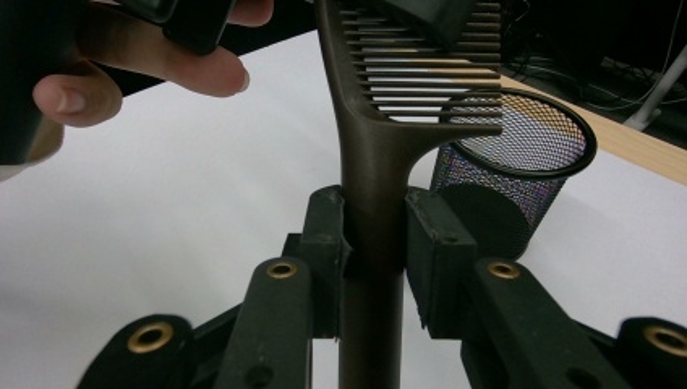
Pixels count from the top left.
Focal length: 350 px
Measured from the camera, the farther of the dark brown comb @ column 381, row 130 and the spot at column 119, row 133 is the spot at column 119, row 133.
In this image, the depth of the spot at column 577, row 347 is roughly 2 inches.
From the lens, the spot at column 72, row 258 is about 11 inches away.
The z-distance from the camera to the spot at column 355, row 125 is 3 inches.
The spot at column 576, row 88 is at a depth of 62 inches.
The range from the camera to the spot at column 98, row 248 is 11 inches.
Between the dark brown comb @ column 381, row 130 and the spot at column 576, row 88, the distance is 73 inches.
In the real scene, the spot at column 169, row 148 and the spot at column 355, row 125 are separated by 13 inches, point to point.
